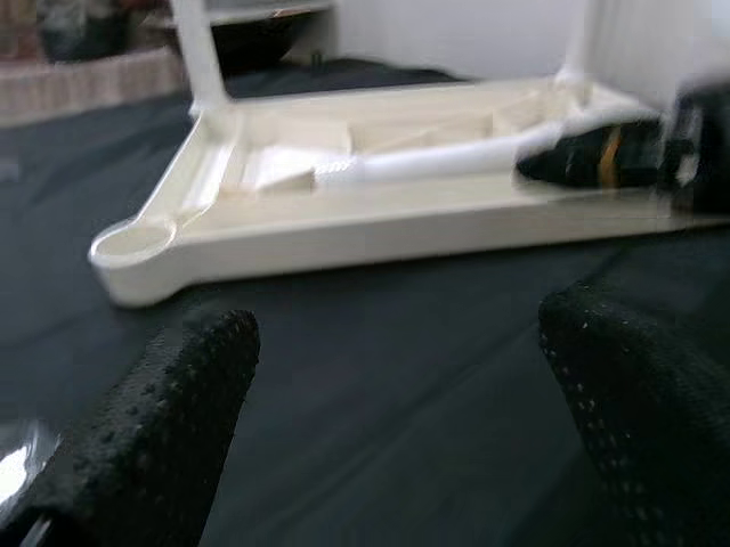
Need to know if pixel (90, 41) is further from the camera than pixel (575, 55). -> yep
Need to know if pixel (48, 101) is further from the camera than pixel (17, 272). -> yep
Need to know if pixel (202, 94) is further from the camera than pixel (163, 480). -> yep
